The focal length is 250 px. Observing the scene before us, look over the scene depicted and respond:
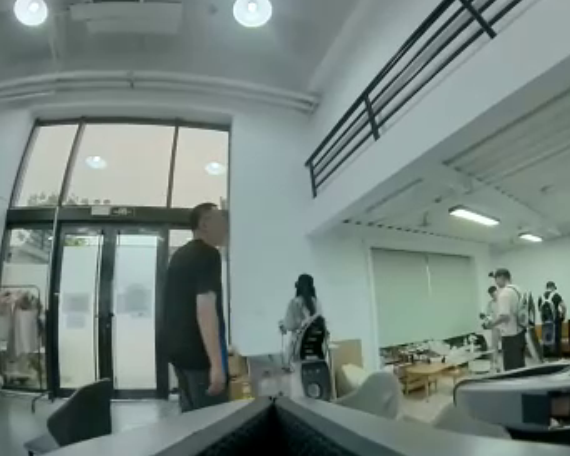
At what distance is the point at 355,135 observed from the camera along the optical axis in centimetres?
310.6

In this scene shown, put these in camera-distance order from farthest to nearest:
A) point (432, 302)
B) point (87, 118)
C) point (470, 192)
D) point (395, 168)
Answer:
point (432, 302) > point (87, 118) > point (470, 192) > point (395, 168)

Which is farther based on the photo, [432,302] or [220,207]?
[432,302]

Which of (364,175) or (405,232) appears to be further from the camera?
(405,232)

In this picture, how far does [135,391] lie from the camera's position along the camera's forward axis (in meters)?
2.454

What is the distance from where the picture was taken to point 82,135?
3344 mm

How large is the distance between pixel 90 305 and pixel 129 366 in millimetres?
962

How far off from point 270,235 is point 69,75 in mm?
3909

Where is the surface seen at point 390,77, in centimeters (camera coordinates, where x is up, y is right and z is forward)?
(172.9, 118.9, 264.0)

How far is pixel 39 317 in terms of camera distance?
2.081 meters

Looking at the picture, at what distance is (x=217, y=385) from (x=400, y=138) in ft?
7.940

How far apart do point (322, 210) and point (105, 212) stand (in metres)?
3.009

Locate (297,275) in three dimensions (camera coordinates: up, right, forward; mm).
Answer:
(-685, 187, 3605)

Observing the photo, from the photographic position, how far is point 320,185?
3911 mm

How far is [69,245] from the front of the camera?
275.1 cm

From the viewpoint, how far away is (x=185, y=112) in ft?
12.860

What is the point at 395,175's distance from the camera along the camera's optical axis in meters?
2.297

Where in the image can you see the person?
(197, 305)
